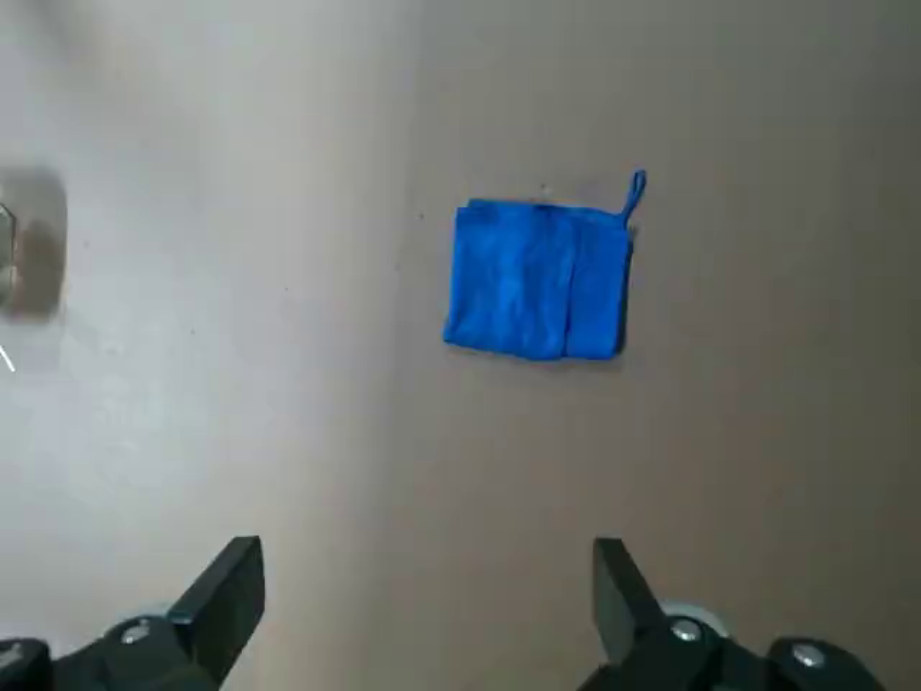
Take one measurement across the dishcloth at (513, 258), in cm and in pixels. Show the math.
Real span ≈ 17.6 cm
Edges: (452, 253), (628, 269)
Apparent span = √((628 − 452)² + (269 − 253)²) = 177 px
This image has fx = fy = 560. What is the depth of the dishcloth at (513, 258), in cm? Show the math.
Distance from the camera = focal length × real span ÷ apparent span = 560 × 17.6 ÷ 177 = 55.7 cm
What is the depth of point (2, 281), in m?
0.561
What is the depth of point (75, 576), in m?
0.613
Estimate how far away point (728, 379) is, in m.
0.569
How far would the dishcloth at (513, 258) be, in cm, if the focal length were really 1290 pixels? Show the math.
Distance from the camera = focal length × real span ÷ apparent span = 1290 × 17.6 ÷ 177 = 128.3 cm
